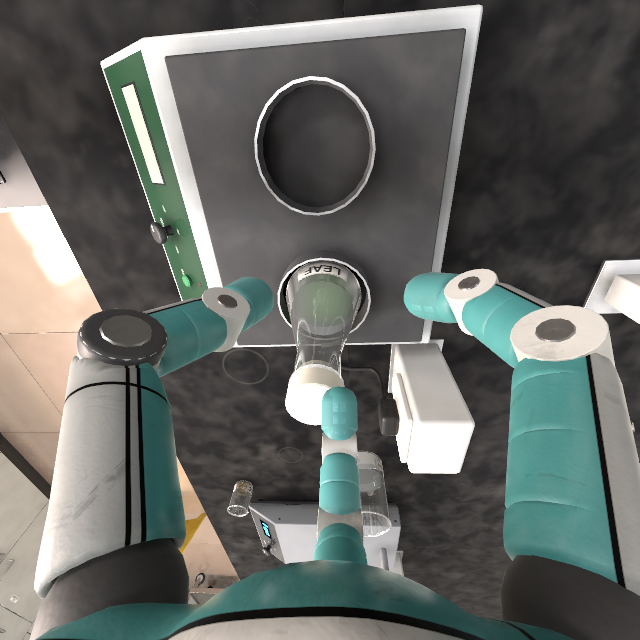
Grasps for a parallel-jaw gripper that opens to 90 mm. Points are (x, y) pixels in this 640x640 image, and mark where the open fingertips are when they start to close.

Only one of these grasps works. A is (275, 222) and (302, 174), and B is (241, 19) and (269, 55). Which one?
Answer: A

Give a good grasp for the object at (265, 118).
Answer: [[264, 85], [288, 117]]

